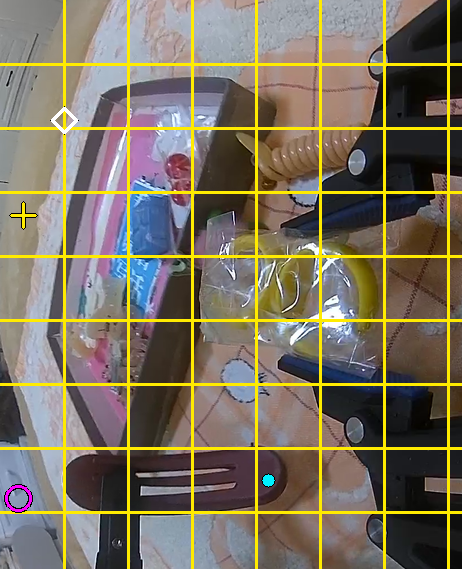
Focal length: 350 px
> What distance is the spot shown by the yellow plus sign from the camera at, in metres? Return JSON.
{"estimate_m": 0.817}
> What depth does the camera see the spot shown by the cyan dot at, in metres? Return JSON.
{"estimate_m": 0.138}
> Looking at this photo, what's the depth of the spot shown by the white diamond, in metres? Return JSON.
{"estimate_m": 0.569}
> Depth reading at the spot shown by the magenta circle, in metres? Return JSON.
{"estimate_m": 1.071}
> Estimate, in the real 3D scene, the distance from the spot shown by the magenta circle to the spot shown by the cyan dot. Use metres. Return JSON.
{"estimate_m": 1.561}
